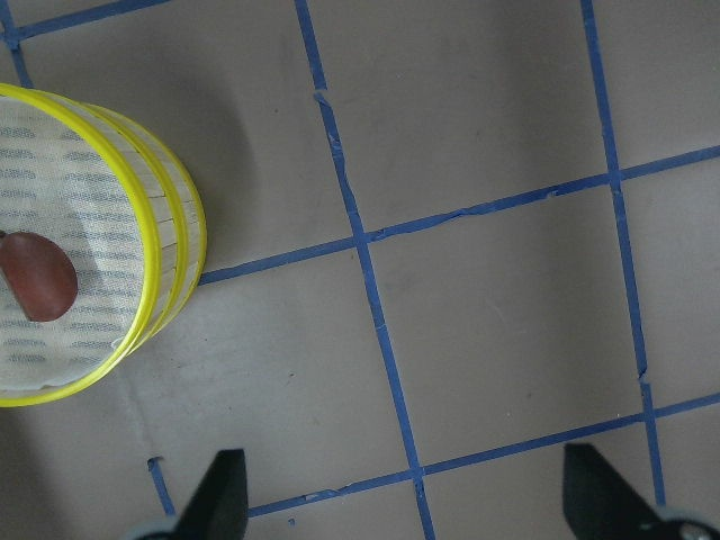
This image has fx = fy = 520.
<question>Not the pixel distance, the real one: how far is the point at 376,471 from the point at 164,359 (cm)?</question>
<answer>about 23.2 cm</answer>
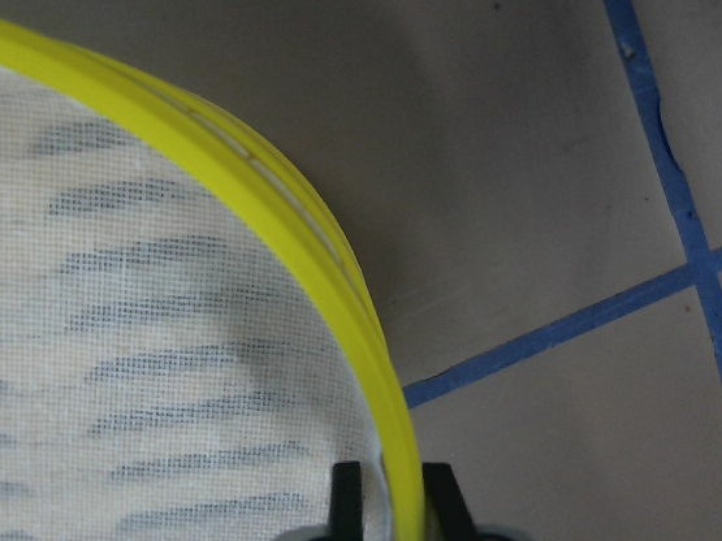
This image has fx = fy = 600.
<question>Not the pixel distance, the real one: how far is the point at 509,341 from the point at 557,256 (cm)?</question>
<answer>about 3.9 cm</answer>
